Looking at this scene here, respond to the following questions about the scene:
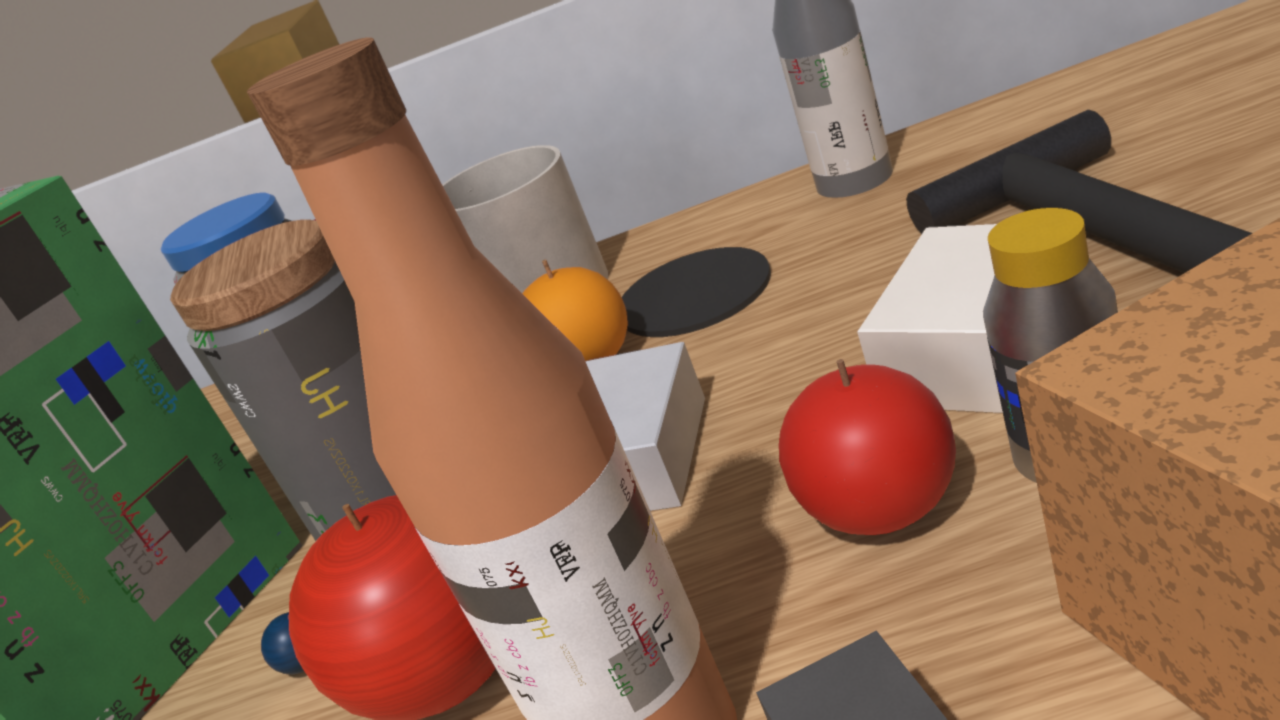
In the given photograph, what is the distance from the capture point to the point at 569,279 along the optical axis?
1.774 ft

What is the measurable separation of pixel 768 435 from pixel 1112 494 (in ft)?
0.662

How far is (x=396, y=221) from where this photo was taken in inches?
9.29

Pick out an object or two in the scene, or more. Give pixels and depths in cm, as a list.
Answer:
- hammer (1065,188): 51.0 cm
- jar (288,364): 41.2 cm

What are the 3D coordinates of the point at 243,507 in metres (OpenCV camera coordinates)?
(-0.184, 0.068, 0.486)

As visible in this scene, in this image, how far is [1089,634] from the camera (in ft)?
1.044

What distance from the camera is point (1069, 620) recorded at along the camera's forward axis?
12.80 inches

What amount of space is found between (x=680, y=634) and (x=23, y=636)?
0.883ft

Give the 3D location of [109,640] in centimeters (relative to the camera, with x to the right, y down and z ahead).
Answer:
(-21.8, 11.5, 43.0)

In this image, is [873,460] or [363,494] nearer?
[873,460]

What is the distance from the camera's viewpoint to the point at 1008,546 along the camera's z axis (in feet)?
1.179

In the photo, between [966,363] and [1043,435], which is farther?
[966,363]

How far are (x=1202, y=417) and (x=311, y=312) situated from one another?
311 mm

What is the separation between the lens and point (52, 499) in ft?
1.354

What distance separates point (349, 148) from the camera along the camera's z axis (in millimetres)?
227

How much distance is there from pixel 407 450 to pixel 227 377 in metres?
0.197

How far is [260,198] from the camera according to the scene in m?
0.579

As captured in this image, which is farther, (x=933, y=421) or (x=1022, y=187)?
(x=1022, y=187)
